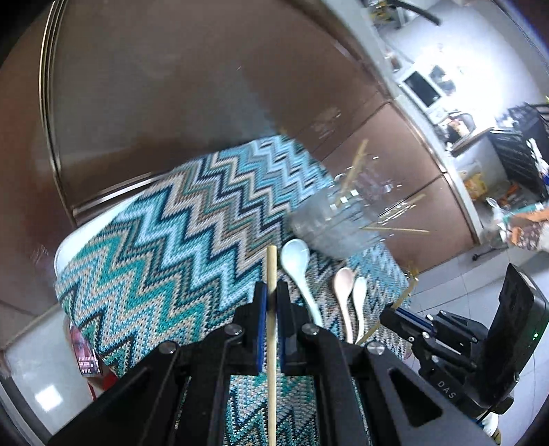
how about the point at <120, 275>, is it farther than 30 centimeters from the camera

Nope

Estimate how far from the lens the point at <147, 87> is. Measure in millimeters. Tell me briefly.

From the viewpoint of this photo, the point at <147, 87> is 157 millimeters away.

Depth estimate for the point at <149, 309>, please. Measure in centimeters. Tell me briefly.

The z-distance from the camera to the point at <149, 309> is 17.8 centimeters.

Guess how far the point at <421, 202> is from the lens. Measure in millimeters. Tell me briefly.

The point at <421, 202> lies at roughly 920 millimeters from the camera.

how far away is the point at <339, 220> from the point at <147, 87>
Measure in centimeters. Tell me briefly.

The distance from the point at <147, 87> to the point at <339, 220> is 29.9 centimeters.

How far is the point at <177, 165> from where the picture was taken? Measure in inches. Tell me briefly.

The point at <177, 165> lies at roughly 12.8 inches from the camera.

